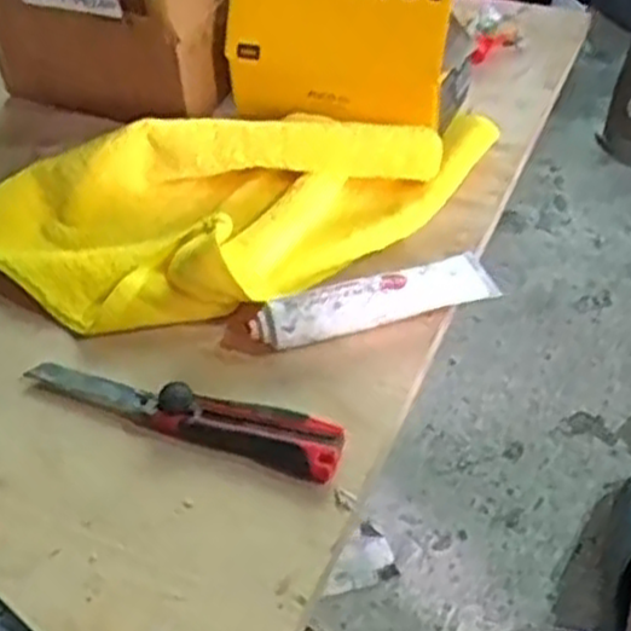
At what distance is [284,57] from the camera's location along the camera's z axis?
79.8 centimetres

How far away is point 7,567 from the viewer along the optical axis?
0.533 m

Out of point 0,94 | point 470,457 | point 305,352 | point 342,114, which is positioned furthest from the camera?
point 470,457

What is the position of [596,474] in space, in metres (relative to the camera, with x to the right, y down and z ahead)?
(0.308, 0.175, 1.032)

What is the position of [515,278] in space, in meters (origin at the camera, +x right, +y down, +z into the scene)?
(0.266, -0.049, 1.259)

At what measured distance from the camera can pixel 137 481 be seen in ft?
1.883

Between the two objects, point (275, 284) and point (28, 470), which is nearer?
point (28, 470)

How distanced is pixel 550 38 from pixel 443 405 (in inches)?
17.06

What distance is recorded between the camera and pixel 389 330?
2.121ft

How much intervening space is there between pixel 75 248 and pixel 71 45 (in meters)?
0.206

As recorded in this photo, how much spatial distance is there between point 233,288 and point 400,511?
471 mm

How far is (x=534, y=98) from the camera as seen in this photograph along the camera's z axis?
0.901 meters

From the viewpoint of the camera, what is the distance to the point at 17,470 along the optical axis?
1.920 feet

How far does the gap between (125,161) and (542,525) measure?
22.65 inches

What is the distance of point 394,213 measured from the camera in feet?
2.407

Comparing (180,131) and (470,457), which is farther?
(470,457)

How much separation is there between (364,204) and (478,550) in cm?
43.6

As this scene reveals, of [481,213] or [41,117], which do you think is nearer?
[481,213]

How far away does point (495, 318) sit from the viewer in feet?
3.987

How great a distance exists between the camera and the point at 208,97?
828 millimetres

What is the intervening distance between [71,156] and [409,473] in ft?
1.733

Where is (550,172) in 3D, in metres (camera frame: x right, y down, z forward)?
(0.344, -0.210, 1.395)

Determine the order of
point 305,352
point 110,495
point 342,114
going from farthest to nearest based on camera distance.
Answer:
1. point 342,114
2. point 305,352
3. point 110,495
